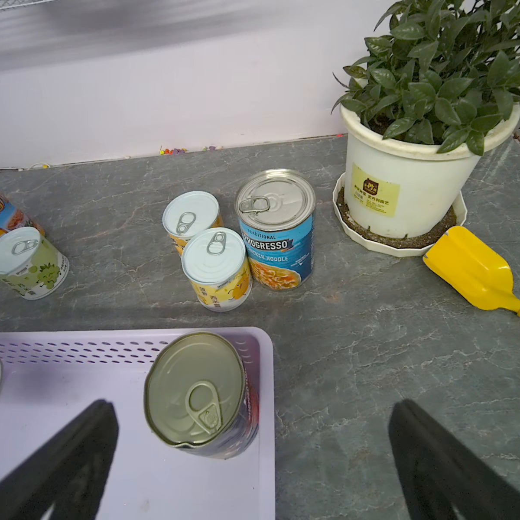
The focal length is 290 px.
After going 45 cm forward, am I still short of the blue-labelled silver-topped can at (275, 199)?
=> No
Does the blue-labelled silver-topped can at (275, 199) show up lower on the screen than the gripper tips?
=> No
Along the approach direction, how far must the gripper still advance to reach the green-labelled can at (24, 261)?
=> 26.2 cm
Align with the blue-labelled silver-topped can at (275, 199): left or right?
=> Right
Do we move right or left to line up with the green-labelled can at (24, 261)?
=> Left
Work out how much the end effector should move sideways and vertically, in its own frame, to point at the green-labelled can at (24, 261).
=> 29.0 cm to the left, then 8.6 cm down
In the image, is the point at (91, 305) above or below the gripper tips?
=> Above
